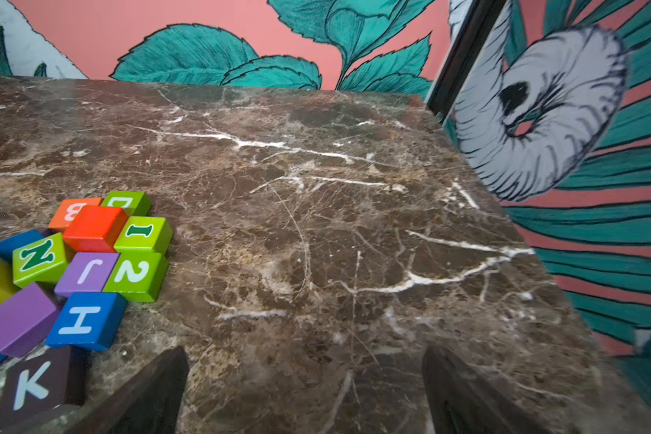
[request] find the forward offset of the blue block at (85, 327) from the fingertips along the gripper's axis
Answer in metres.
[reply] 0.042 metres
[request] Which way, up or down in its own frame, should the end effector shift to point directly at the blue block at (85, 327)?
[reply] down
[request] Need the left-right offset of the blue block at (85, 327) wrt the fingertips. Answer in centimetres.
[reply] left by 13.1 centimetres
